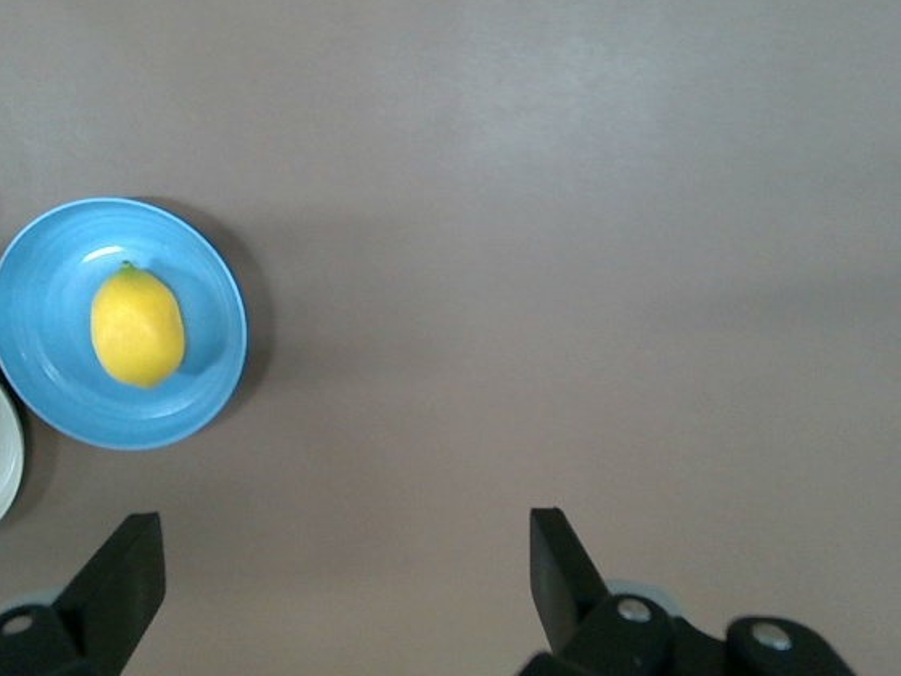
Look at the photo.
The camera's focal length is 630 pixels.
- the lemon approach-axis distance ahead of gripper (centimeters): 26.1
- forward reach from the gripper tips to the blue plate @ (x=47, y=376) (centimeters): 31.3
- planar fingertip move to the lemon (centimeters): left 15.7, then up 0.6
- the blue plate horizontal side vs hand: left
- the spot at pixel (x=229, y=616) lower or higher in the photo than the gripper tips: lower
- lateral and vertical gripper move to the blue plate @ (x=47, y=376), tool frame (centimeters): left 24.9, then down 4.2
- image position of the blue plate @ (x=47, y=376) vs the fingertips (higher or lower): higher
